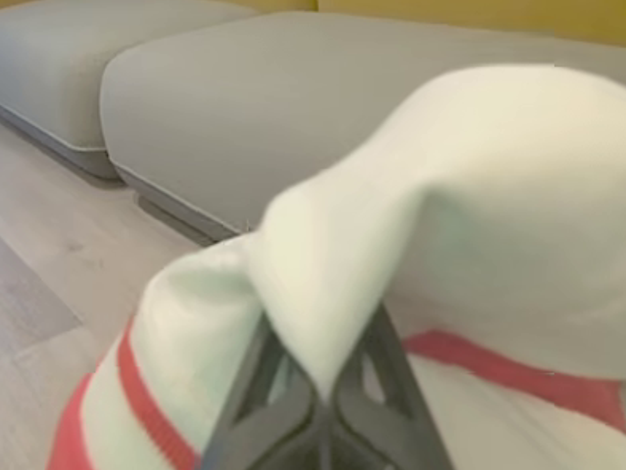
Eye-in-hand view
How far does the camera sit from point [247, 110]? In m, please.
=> 1.228
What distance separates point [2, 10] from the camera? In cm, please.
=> 247.8
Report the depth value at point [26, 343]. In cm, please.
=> 131.2
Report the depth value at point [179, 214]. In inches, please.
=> 62.4
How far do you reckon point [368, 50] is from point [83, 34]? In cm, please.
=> 88.4
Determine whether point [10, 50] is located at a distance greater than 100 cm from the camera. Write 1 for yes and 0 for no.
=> 1
